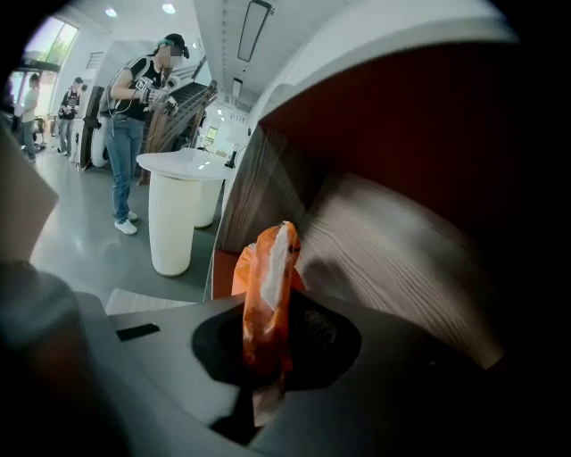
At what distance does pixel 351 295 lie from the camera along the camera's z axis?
0.456ft

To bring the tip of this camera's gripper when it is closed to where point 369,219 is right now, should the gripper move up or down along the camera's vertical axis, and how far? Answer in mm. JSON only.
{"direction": "up", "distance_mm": 59}

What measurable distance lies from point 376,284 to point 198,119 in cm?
426.3

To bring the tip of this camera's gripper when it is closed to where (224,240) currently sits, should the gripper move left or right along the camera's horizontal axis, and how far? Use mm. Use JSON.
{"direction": "left", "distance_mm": 96}

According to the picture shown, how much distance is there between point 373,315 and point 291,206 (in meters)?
0.196

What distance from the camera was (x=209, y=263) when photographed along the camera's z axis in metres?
1.047

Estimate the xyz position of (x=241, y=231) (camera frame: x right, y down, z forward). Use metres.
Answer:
(-0.072, 0.013, 0.227)

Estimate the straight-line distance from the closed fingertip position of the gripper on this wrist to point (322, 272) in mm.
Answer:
103

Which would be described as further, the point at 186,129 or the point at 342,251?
the point at 186,129

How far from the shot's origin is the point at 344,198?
17.9 cm

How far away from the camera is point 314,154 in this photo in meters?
0.188

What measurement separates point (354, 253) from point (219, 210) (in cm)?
197.4

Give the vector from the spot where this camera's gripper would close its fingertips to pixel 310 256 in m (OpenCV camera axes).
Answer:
(0.052, 0.000, 0.106)

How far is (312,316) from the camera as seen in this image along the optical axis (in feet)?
0.254

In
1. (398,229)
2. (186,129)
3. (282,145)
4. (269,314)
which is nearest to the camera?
(269,314)

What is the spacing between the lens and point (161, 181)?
1.620ft

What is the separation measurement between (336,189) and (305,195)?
56 mm

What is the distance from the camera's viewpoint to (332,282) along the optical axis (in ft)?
0.546

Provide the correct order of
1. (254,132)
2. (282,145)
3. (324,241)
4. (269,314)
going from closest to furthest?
(269,314) → (254,132) → (282,145) → (324,241)

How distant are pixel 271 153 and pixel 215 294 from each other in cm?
20.6

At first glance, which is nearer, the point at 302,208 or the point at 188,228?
the point at 302,208

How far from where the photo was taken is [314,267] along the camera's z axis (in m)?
0.201

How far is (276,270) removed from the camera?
0.303 ft

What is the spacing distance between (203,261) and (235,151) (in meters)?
1.004

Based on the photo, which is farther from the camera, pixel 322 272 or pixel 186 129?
pixel 186 129

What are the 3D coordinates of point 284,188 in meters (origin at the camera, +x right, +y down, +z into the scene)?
(0.002, -0.056, 0.211)

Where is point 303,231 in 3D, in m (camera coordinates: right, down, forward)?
(0.037, 0.014, 0.241)
